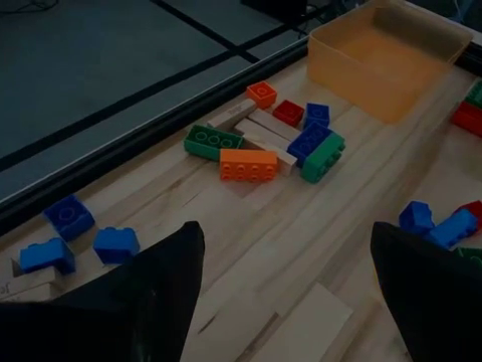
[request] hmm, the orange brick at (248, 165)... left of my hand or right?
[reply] left
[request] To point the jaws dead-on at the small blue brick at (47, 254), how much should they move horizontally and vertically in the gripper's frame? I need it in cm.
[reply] left by 19.4 cm / down by 9.4 cm
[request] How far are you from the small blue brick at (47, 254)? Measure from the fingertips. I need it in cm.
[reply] approximately 25.7 cm
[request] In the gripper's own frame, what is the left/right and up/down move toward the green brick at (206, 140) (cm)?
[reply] left by 8.0 cm / down by 2.9 cm
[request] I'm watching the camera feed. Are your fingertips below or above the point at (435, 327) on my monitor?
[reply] above
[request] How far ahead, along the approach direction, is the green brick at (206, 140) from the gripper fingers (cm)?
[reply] approximately 29.2 cm
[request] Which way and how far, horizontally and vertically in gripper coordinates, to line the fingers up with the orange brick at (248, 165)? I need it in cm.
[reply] left by 2.8 cm / down by 5.0 cm
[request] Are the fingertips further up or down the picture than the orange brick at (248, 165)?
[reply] down
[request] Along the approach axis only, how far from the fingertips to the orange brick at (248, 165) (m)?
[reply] approximately 0.254 m
